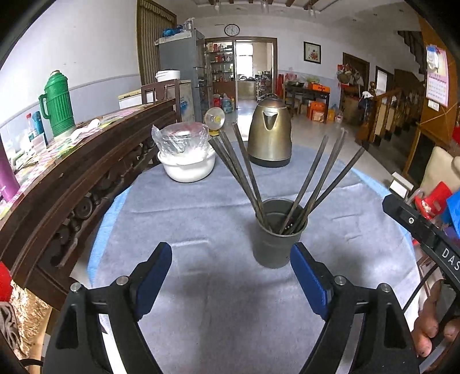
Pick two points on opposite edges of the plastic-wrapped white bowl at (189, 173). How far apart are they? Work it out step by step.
Physical size ≈ 14.9 cm
Edges: (164, 167), (214, 164)
Size in the image = √((214 - 164)² + (167 - 164)²) = 50 px
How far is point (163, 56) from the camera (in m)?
2.034
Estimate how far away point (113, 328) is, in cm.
4.2
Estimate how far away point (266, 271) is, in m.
0.292
